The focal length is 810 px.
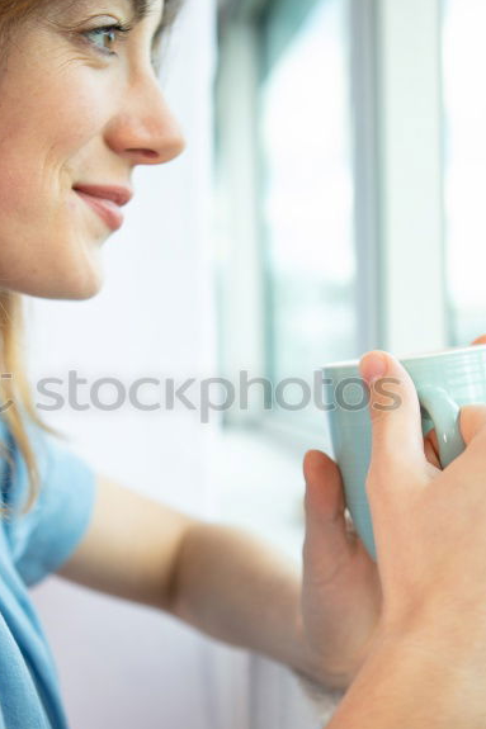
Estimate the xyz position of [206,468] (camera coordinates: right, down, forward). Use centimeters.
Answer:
(-5, 15, 118)

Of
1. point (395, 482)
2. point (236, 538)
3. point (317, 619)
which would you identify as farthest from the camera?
point (236, 538)

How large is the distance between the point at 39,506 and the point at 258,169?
1835 mm

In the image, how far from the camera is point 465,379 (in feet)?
1.68

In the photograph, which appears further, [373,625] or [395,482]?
[373,625]

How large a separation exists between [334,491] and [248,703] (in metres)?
0.61

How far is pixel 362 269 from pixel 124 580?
60cm

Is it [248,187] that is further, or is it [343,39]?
[248,187]

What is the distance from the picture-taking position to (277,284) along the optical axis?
2314mm

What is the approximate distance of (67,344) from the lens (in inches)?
44.2

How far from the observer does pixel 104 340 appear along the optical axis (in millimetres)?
1133

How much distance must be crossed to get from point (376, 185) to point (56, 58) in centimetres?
68

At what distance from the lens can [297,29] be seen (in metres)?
1.93

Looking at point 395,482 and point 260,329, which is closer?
point 395,482

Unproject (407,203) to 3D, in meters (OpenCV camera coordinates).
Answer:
(0.24, -0.23, 1.20)

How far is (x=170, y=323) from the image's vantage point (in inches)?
45.2

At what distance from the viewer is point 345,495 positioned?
1.90ft

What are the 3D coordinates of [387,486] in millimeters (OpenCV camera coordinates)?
(83, 71, 472)

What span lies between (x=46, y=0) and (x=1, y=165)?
13 cm

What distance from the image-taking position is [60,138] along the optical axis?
2.07 feet

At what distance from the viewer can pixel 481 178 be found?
1122mm

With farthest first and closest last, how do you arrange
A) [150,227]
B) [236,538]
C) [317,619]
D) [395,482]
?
[150,227] → [236,538] → [317,619] → [395,482]

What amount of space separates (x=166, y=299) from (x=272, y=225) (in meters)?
1.26
